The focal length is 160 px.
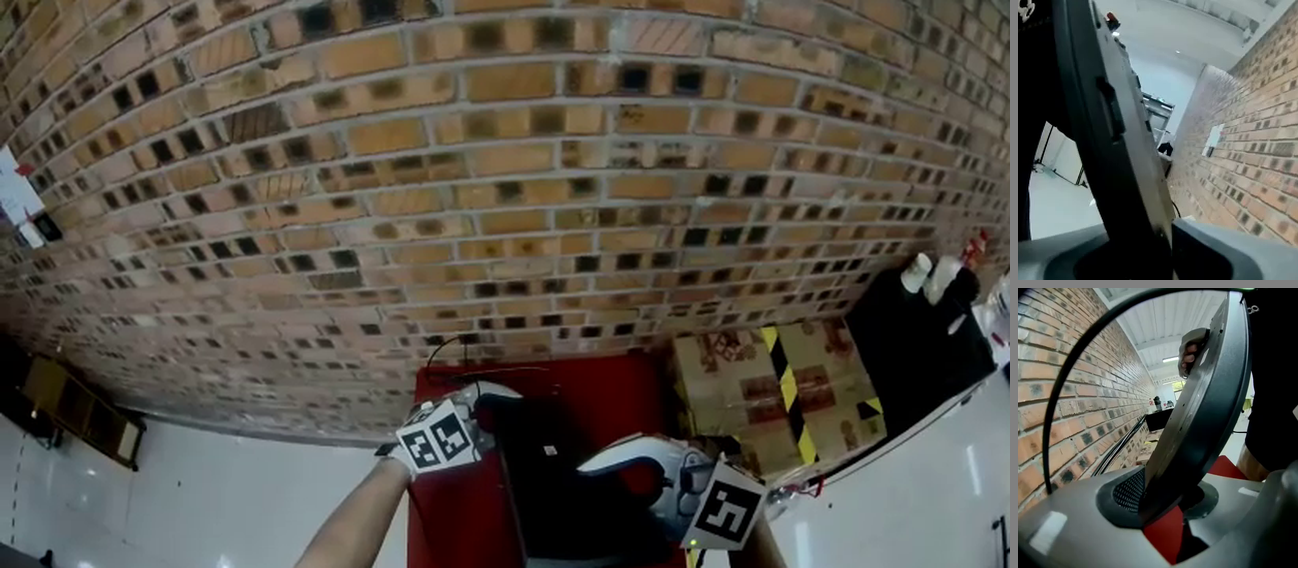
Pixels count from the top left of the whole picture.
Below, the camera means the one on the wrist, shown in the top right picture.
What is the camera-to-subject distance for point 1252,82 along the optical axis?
0.995 meters

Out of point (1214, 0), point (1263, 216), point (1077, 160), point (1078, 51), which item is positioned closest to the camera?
point (1078, 51)

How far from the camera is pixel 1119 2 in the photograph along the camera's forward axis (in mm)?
1605

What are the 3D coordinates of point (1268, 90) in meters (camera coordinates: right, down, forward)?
(0.614, -0.276, 0.751)

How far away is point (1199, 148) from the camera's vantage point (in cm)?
178.8

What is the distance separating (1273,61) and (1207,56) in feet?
3.850

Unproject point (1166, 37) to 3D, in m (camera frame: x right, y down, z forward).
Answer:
(0.107, -1.295, 1.785)

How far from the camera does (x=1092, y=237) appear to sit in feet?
0.224

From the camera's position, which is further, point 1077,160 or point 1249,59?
point 1077,160

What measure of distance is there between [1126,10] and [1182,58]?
140.77 inches

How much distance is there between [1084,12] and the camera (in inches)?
2.48

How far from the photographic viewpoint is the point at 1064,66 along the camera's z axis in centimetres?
6.0

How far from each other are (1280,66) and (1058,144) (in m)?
3.204

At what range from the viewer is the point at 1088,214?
6.743 feet

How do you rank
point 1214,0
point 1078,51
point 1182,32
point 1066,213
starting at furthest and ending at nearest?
point 1066,213, point 1182,32, point 1214,0, point 1078,51

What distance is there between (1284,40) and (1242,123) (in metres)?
0.579

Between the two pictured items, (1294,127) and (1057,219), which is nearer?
(1294,127)

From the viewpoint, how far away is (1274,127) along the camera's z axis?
60.2 cm

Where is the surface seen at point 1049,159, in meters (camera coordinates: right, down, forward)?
(-2.074, 0.373, 2.635)

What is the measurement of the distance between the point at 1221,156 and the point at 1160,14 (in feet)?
5.678

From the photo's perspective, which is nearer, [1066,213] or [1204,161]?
[1204,161]

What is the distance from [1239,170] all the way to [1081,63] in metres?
0.857

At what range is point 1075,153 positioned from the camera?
2.598 metres
